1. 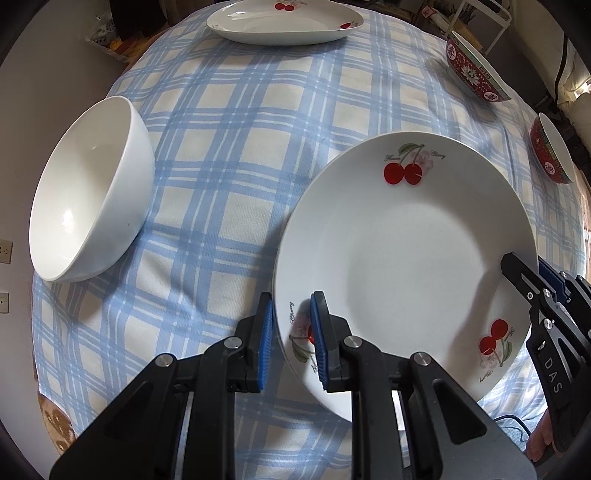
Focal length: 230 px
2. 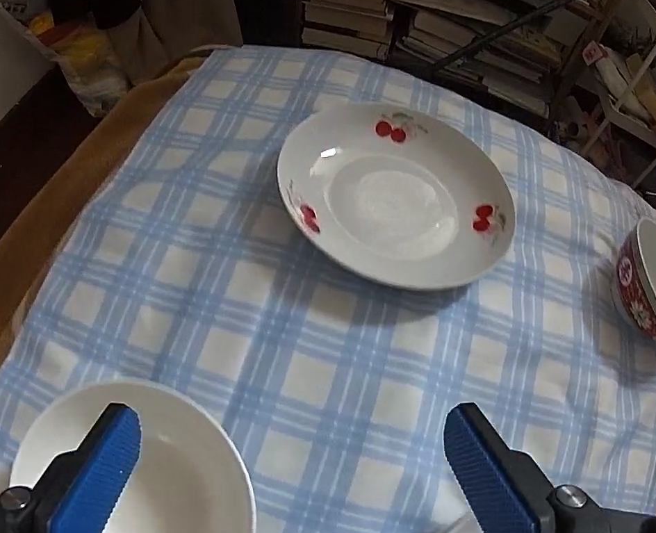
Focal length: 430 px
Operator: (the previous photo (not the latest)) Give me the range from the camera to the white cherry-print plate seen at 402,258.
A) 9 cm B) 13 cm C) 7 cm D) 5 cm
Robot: B)
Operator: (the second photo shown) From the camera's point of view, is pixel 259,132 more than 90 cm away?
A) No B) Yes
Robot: A)
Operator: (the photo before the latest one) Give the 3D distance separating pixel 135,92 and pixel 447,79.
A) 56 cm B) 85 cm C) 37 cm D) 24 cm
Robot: C)
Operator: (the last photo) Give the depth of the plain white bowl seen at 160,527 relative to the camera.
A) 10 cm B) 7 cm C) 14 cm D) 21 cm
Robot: D)
